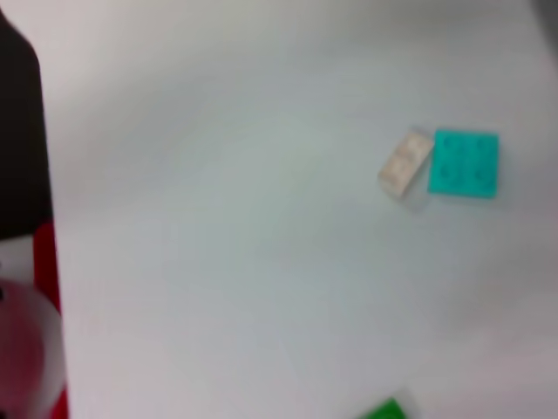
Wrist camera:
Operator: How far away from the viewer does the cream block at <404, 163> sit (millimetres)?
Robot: 274 mm.
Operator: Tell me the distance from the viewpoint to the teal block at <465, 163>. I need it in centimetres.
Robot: 26.7 cm.
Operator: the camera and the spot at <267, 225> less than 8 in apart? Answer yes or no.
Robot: No.
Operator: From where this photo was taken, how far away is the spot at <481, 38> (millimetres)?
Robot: 293 mm.
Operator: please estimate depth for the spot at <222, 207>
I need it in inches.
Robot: 11.3 in.
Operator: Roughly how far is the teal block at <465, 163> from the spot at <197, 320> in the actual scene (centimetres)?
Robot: 15.8 cm.
